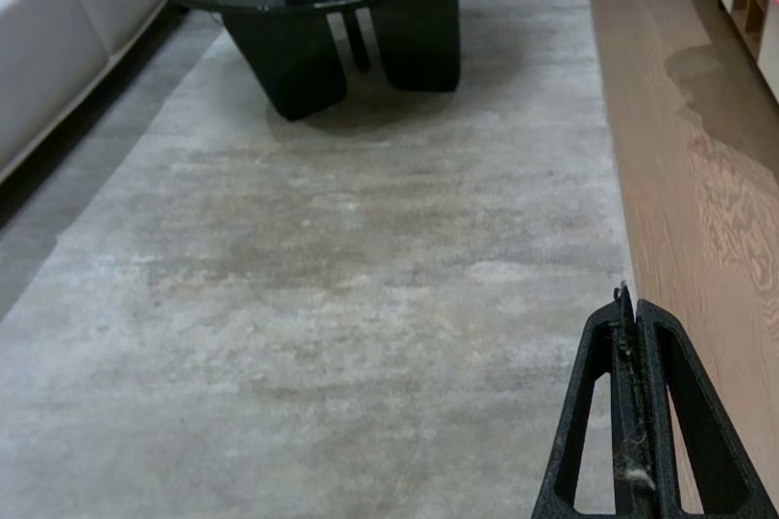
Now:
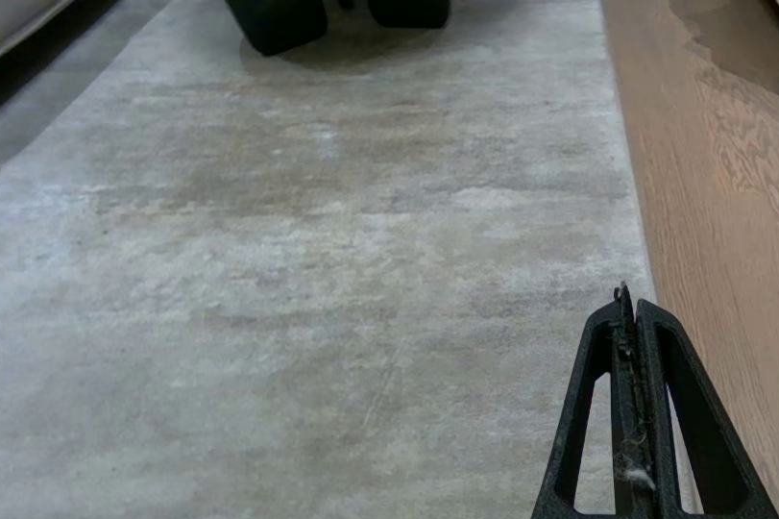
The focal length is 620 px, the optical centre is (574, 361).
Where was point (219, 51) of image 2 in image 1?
[247, 115]
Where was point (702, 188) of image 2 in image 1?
[691, 263]
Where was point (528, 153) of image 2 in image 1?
[534, 225]
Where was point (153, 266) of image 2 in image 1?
[202, 338]
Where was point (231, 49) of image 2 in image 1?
[257, 113]
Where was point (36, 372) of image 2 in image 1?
[108, 441]
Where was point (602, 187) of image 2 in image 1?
[601, 261]
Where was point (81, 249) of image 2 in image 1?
[136, 321]
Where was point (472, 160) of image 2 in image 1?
[483, 233]
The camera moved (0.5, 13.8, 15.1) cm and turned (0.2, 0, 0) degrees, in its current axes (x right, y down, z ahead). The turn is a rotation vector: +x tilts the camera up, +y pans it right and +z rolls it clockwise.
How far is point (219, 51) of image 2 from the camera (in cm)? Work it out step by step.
Match in image 1: (247, 115)
Lens distortion: small
With the camera's turn undone = (247, 115) rotated by (-0.2, 0, 0) degrees = (247, 118)
Disparity in y = 118 - 51 = 67 px
Pixels from centre = 118 - 361 = -243 px
Depth = (focal length * move down - pixels from centre * move ahead) / disparity = (620 * 13.8 - (-243) * 15.1) / 67 = (8556 - (-3669.3)) / 67 = 12225.3 / 67 = 182.5 cm
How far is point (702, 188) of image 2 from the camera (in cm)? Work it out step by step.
Match in image 1: (691, 263)
Lens distortion: small
With the camera's turn undone = (691, 263) rotated by (-0.2, 0, 0) degrees = (691, 265)
Disparity in y = 265 - 188 = 77 px
Pixels from centre = 265 - 361 = -96 px
Depth = (focal length * move down - pixels from centre * move ahead) / disparity = (620 * 13.8 - (-96) * 15.1) / 77 = (8556 - (-1449.6)) / 77 = 10005.6 / 77 = 129.9 cm
